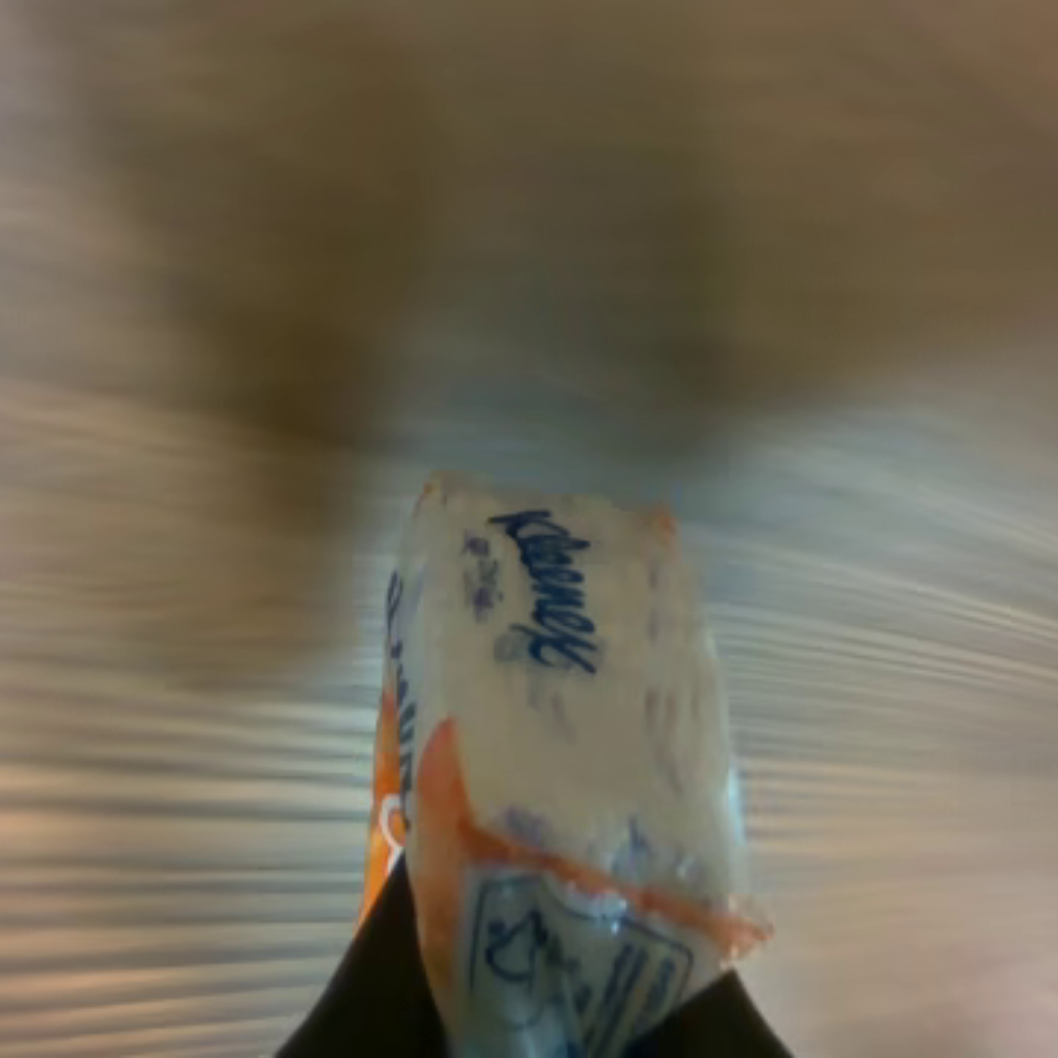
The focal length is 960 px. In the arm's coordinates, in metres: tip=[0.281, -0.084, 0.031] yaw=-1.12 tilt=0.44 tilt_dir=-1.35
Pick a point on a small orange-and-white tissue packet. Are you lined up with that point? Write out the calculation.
Small orange-and-white tissue packet: at (556, 733)
Spot straight below the gripper: (396, 614)
Offset right in the image ≈ -0.004 m
Offset up in the image ≈ 0.029 m (measured parallel to the ground, though from here the point appears below the landing spot)
Image right, in the arm's axes = (cos(yaw), sin(yaw)) = (cos(-1.12), sin(-1.12)) = (0.436, -0.900)
Image up, in the arm's axes = (-sin(yaw), cos(yaw)) = (0.900, 0.436)
Move = offset right × image right + offset up × image up = -0.004 × (0.436, -0.900) + 0.029 × (0.900, 0.436) = (0.024, 0.016) m
Goal = tip + move = (0.281, -0.084) + (0.024, 0.016) = (0.305, -0.068) m
Length of the move = √(0.024² + 0.016²) = 0.029 m
Lined up (within 0.02 m)? 0.029 ≥ 0.02, so no
